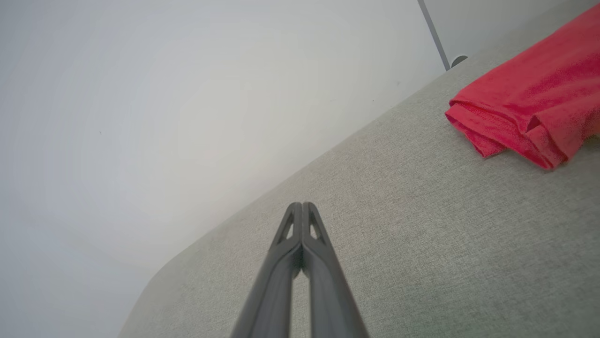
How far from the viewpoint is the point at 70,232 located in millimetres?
840

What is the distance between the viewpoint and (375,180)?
267mm

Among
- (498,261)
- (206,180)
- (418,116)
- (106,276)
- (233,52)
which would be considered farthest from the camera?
(106,276)

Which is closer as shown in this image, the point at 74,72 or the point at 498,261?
the point at 498,261

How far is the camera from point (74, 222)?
81.3cm

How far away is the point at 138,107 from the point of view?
23.00 inches

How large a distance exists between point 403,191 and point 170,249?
3.021ft

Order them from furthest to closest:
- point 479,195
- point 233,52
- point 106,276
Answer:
point 106,276 > point 233,52 > point 479,195

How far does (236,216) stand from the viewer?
0.481m

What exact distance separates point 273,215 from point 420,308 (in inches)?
9.55

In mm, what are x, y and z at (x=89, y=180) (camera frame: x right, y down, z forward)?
(-659, 41, 710)

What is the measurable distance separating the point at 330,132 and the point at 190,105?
1.189ft

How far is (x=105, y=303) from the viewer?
95.4 centimetres

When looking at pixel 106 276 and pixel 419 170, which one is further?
pixel 106 276

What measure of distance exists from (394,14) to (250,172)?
525mm

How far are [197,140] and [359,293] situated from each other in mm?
578

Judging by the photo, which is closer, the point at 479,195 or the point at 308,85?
the point at 479,195

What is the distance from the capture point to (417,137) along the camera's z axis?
0.900ft

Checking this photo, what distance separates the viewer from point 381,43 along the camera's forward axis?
19.71 inches

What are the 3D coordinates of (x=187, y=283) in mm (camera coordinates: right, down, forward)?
(-197, 205, 406)

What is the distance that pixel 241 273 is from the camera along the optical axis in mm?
312

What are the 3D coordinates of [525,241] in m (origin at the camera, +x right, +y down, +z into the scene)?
(0.144, 0.047, 0.142)

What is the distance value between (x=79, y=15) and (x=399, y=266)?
734mm
